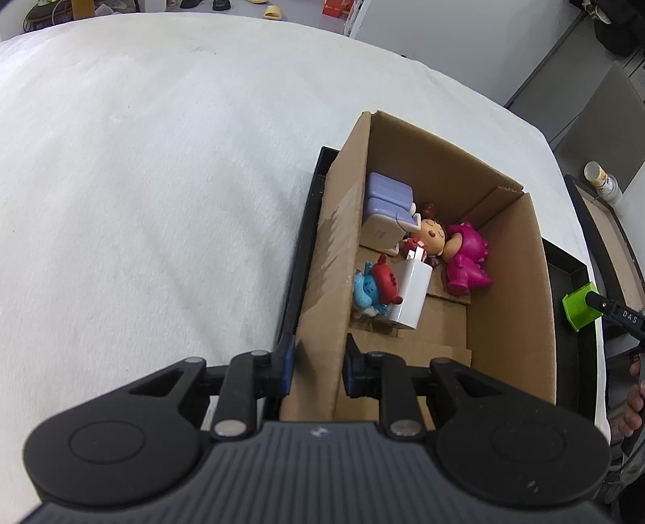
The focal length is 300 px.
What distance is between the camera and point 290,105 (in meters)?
0.31

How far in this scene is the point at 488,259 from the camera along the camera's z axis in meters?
0.24

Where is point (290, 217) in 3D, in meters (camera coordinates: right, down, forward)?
(-0.023, -0.044, 0.249)

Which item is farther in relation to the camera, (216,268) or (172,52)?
(172,52)

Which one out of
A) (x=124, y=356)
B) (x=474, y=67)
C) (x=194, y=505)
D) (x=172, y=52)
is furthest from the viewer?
(x=474, y=67)

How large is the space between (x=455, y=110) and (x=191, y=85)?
40.3 centimetres

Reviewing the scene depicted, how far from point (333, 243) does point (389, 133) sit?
95 mm

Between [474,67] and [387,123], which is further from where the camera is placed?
[474,67]

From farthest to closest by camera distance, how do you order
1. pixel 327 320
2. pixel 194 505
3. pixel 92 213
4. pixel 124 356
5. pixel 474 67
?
pixel 474 67 → pixel 92 213 → pixel 124 356 → pixel 327 320 → pixel 194 505

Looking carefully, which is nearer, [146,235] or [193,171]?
[146,235]

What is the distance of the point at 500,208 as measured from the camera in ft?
0.74

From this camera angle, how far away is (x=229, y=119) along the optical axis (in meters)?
0.28

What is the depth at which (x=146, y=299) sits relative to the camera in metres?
0.19

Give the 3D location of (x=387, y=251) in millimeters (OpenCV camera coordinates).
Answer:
(55, -15, 235)

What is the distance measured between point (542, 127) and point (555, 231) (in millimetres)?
1121

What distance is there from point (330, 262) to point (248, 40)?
426 mm

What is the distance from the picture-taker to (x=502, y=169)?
0.38 metres

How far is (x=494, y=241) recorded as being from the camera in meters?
0.23

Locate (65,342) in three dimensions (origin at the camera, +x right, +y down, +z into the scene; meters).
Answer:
(-0.190, 0.054, 0.162)

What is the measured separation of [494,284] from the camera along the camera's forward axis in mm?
226

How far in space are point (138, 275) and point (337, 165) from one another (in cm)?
16.6

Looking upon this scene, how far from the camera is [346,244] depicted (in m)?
0.14

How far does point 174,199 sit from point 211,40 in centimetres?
32.1
